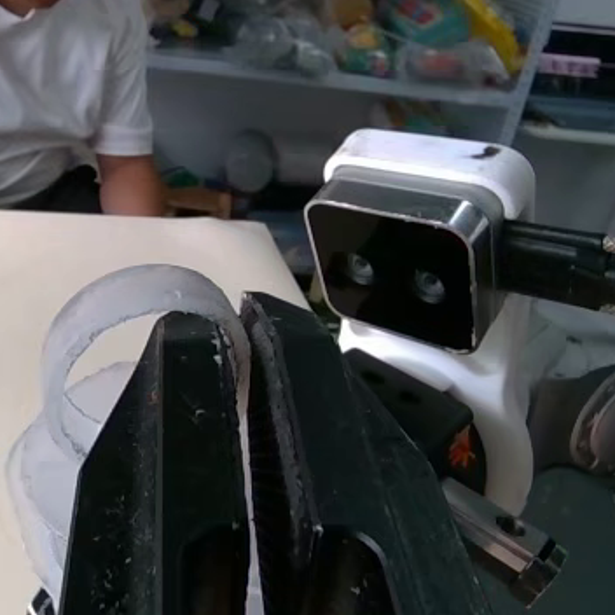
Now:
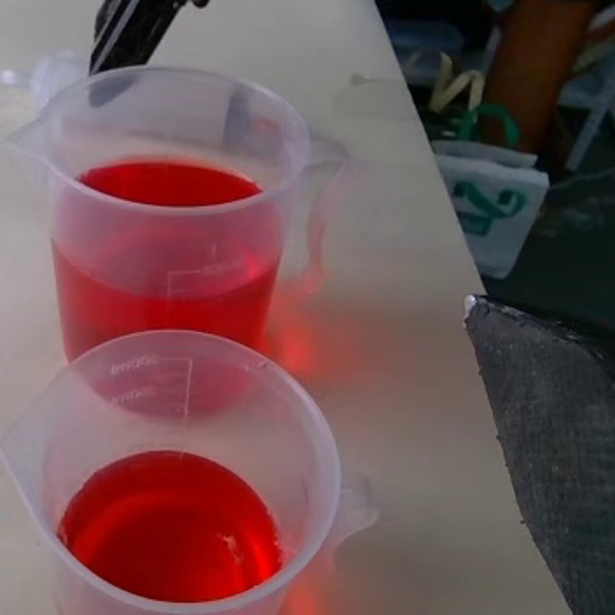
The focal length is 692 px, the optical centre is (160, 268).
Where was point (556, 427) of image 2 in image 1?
on the gripper
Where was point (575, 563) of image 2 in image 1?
on the gripper
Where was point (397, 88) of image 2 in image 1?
hidden
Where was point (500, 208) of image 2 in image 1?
hidden
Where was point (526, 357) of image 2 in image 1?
on the gripper
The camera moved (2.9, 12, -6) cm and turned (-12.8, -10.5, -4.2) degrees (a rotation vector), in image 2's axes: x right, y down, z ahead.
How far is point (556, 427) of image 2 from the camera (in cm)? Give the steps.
Same point in image 1: it moves with the camera, so can't triangulate
Depth by eye ≈ 7.8 cm
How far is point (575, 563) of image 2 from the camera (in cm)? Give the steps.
Same point in image 1: it moves with the camera, so can't triangulate
Depth by eye ≈ 7.4 cm
